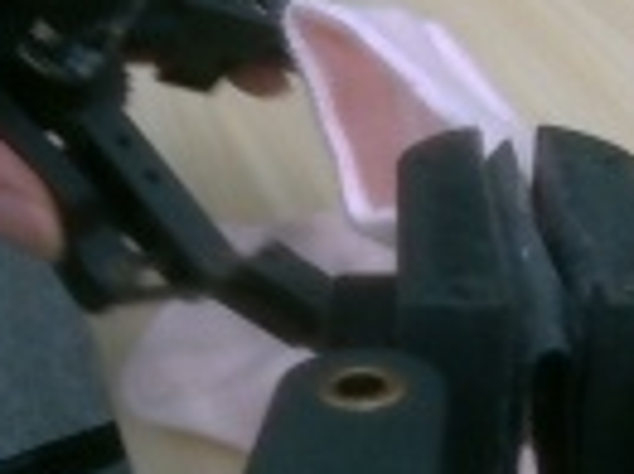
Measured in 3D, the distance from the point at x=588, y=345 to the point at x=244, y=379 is two hundred twenty-five millimetres.
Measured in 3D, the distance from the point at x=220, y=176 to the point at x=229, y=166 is five millimetres.
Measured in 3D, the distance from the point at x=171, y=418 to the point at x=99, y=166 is eighty-two millimetres.
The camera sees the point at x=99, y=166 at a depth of two hundred forty-two millimetres.
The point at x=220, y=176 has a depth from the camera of three hundred fifty-five millimetres.
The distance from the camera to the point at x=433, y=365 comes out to seventy-eight millimetres.
